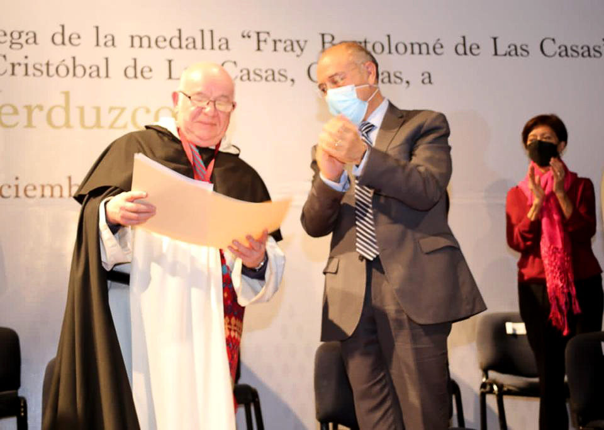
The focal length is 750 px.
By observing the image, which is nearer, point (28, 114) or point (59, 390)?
point (59, 390)

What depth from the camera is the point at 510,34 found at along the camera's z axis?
5922mm

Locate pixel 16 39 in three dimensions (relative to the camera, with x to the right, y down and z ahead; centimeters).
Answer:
(-200, -122, 523)

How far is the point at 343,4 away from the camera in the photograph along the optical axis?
572cm

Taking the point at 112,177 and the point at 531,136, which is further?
the point at 531,136

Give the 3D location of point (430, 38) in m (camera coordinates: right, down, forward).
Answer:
(1.00, -1.37, 5.82)

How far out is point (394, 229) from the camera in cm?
305

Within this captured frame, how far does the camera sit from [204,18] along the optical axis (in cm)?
551

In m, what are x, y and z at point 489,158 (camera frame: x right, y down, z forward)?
(1.46, -0.43, 5.79)

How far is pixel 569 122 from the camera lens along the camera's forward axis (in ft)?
19.5

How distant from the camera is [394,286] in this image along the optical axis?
9.75 feet

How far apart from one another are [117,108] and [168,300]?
9.51 ft

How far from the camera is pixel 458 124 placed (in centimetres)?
580

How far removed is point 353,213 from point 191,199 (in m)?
0.88

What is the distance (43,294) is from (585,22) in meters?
4.68

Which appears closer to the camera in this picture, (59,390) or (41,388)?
(59,390)

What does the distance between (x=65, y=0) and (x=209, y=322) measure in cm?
344

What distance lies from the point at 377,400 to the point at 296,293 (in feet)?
8.20

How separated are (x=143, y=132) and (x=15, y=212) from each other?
2.43 meters

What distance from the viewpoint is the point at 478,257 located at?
571 centimetres

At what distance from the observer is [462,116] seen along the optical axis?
5.80 metres
